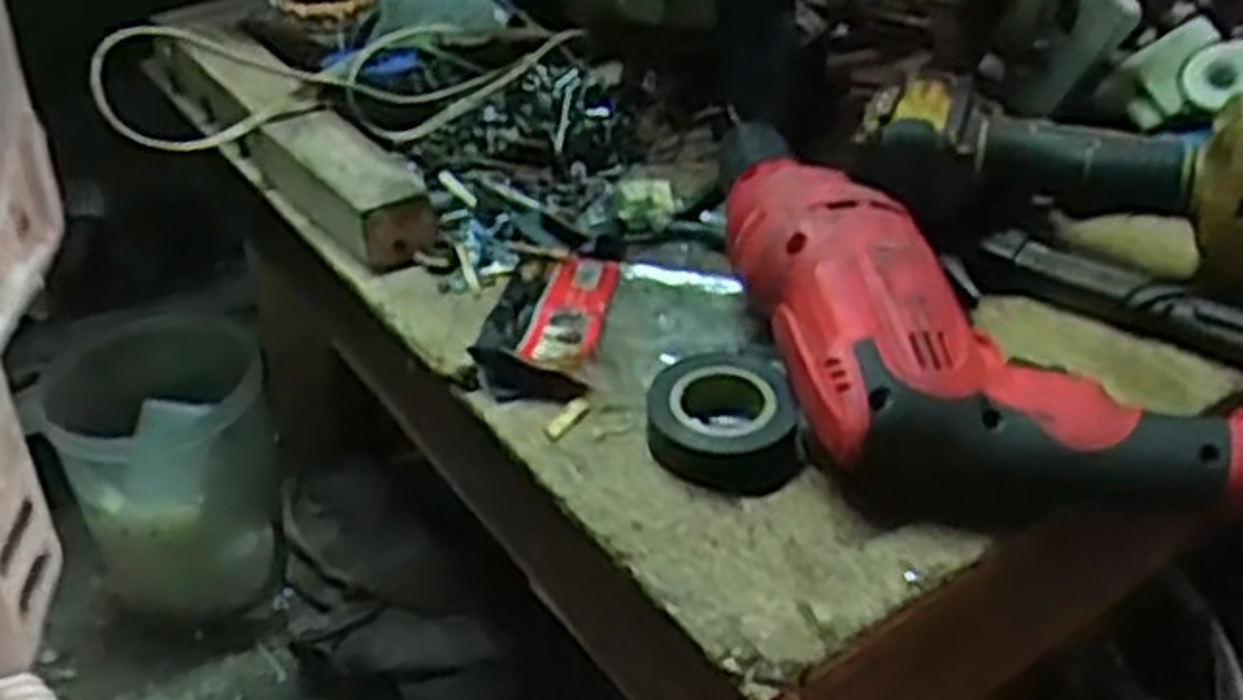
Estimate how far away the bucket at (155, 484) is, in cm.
83.4
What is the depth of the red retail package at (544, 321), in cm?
55.2
